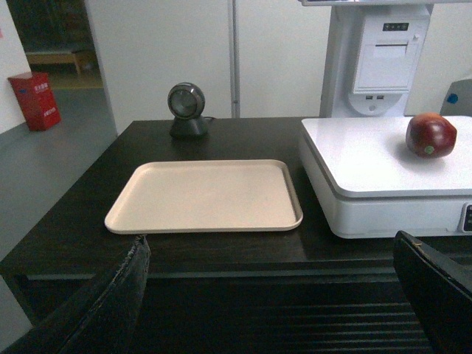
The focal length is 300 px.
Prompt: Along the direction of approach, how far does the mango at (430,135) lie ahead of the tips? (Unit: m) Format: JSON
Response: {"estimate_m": 0.303}

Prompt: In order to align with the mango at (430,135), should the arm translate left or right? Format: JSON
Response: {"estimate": "right"}

